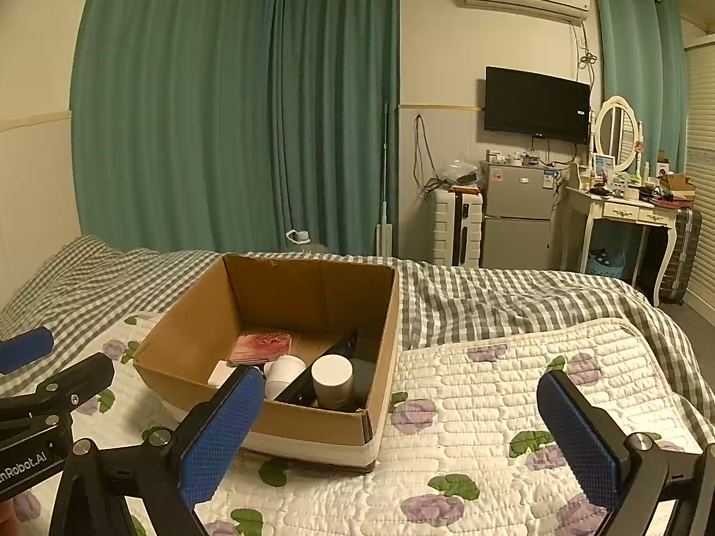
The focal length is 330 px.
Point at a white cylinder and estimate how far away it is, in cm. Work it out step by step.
Position in the image: (329, 371)
Edges: (313, 382), (353, 381)
Size in the image = √((353 − 313)² + (382 − 381)²) = 40 px
Real size ≈ 3.3 cm
Depth = focal length × real size ÷ size in the image = 330 × 3.3 ÷ 40 = 27.2 cm
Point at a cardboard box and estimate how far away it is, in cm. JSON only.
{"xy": [315, 299], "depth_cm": 38.2}
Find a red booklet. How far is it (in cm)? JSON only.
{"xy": [256, 347], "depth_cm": 35.0}
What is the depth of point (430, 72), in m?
1.876
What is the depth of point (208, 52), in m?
1.224
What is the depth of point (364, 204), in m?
2.294
